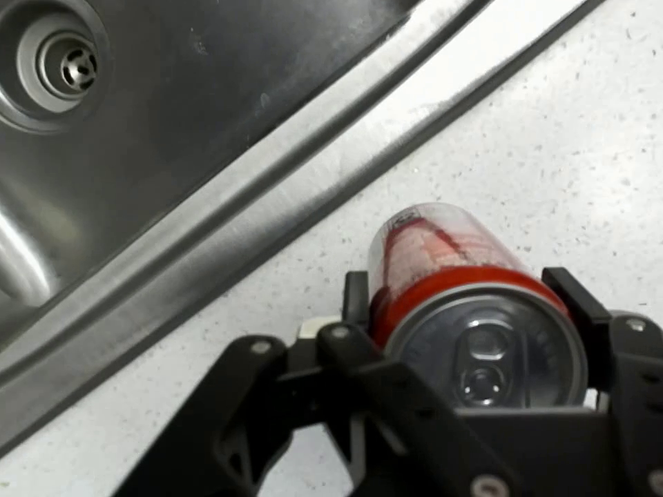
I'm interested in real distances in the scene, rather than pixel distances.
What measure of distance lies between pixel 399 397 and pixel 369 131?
188 mm

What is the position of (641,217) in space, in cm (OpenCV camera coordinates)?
(16.2, -1.6, 25.6)

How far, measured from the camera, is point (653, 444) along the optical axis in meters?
0.08

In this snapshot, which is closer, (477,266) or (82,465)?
(477,266)

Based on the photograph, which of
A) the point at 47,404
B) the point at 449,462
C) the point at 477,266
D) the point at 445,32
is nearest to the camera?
the point at 449,462

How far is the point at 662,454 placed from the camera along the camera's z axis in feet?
0.24

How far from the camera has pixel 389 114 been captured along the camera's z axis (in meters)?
0.26

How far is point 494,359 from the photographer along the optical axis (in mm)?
131

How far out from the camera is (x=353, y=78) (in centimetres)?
25.7

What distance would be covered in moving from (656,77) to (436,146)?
0.12 meters

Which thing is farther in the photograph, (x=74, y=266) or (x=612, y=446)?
(x=74, y=266)

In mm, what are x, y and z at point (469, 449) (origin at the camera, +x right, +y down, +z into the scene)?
(21, 31, 77)

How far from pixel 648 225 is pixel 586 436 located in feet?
0.69

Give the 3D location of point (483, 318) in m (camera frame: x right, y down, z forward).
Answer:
(0.040, 0.018, 0.129)

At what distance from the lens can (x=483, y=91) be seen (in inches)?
9.95

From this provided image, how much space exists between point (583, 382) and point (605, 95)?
0.589ft

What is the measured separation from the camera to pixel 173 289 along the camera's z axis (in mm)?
279

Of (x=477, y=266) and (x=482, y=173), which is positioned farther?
(x=482, y=173)

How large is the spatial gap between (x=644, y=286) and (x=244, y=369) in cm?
23.9

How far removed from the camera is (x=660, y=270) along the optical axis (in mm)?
259

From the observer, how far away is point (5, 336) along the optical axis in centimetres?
31.0

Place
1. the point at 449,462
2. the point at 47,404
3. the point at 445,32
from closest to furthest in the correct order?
1. the point at 449,462
2. the point at 445,32
3. the point at 47,404

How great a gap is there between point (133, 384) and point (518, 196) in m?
0.24
